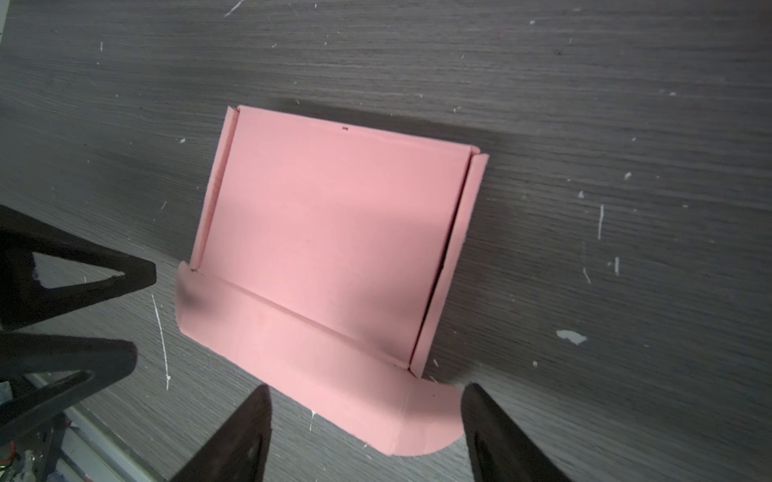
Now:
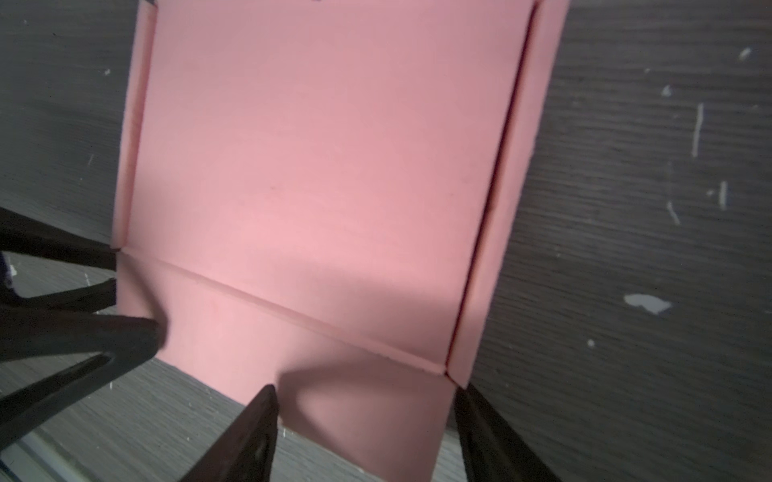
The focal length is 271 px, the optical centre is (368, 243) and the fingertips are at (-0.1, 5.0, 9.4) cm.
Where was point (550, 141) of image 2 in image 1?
[507, 221]
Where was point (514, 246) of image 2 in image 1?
[482, 292]
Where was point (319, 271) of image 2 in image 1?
[334, 297]
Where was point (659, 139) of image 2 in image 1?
[576, 225]
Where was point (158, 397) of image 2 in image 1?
[207, 397]
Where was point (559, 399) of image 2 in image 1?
[513, 403]
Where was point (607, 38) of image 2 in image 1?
[543, 157]
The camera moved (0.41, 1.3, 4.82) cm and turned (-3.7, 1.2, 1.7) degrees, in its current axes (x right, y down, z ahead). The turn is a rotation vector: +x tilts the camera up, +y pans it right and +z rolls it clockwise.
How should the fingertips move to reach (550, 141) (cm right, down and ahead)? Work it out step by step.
Match in image 1: (507, 221)
Lens distortion: small
Without the rotation = (507, 221) rotated by (3.7, -1.2, -1.7) degrees = (500, 200)
Disparity in y = 200 - 141 = 59 px
Pixels from centre = 200 - 243 = -43 px
Depth = (focal length · move down - pixels from centre · move ahead) / disparity = (271 · 1.3 - (-43) · 4.82) / 59 = (352.3 - (-207.26)) / 59 = 559.56 / 59 = 9.5 cm
Right of the camera ≈ 6.4 cm
Down from the camera ≈ -3.4 cm
Offset = (right, down, depth) - fingertips = (6.4, -3.4, 9.5) - (-0.1, 5.0, 9.4) = (6.5, -8.4, 0.1) cm
Is that point where the fingertips would close? no
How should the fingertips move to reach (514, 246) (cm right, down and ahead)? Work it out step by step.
Match in image 1: (482, 292)
Lens distortion: small
Without the rotation = (482, 292) rotated by (3.7, -1.2, -1.7) degrees = (475, 271)
Disparity in x = 475 - 514 = -39 px
Pixels from centre = 475 - 368 = 107 px
Depth = (focal length · move right - pixels from centre · move ahead) / disparity = (271 · 0.41 - 107 · 4.82) / (-39) = (111.11 - 515.74) / (-39) = -404.63 / (-39) = 10.4 cm
Right of the camera = (x - centre x) · depth / focal length = (514 - 368) · 10.4 / 271 = 5.6 cm
Down from the camera = (y - centre y) · depth / focal length = (246 - 243) · 10.4 / 271 = 0.1 cm
Offset = (right, down, depth) - fingertips = (5.6, 0.1, 10.4) - (-0.1, 5.0, 9.4) = (5.7, -4.9, 1.0) cm
Is that point where the fingertips would close? no
